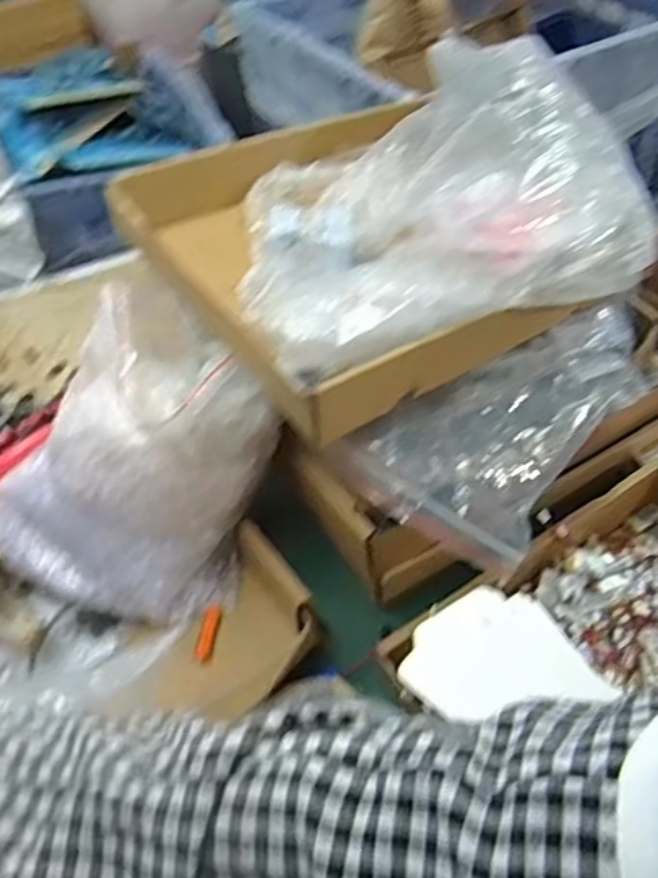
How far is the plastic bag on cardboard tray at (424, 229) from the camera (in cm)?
70.6
